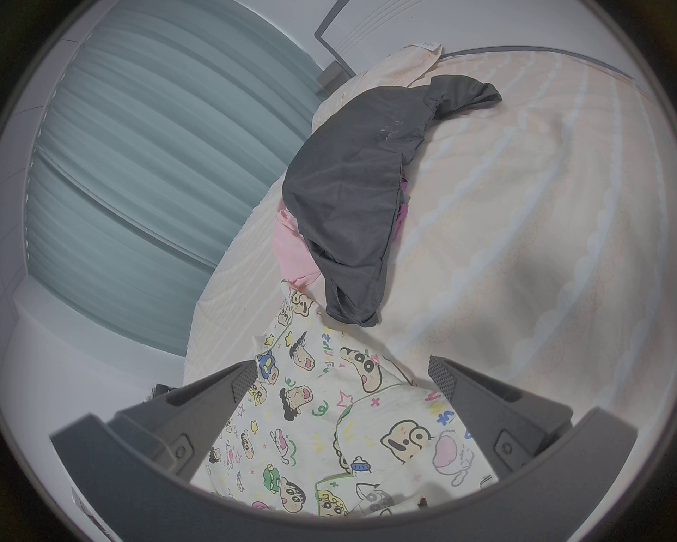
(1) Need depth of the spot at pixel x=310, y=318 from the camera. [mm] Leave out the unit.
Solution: 231
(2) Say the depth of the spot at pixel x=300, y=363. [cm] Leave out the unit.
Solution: 21.8
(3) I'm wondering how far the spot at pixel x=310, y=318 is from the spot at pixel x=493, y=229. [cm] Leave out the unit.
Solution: 22.7
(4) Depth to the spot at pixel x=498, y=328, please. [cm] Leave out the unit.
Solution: 10.6
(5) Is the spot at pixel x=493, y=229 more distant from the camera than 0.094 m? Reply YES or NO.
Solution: YES
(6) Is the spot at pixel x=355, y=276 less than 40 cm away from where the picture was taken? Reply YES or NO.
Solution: YES
